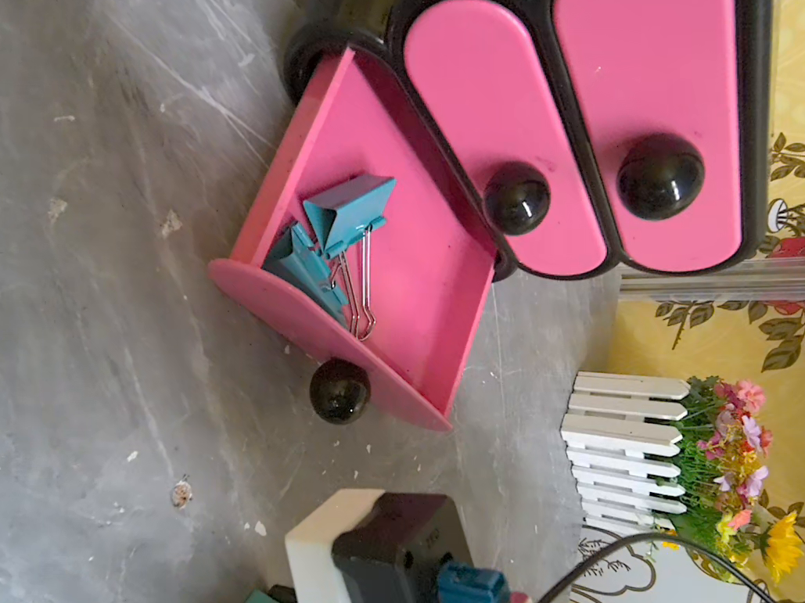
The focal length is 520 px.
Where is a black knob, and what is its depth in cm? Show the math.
Position in the image: (662, 172)
Opposite edges: (632, 149), (688, 205)
Span in pixels = sqrt((688 - 632)^2 + (205 - 149)^2) = 79 px
Physical span ≈ 3.0 cm
Distance = focal length * physical span / span in pixels = 520 * 3.0 / 79 = 19.7 cm
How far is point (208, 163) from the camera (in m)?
0.223
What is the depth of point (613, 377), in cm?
63.6
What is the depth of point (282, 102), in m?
0.254
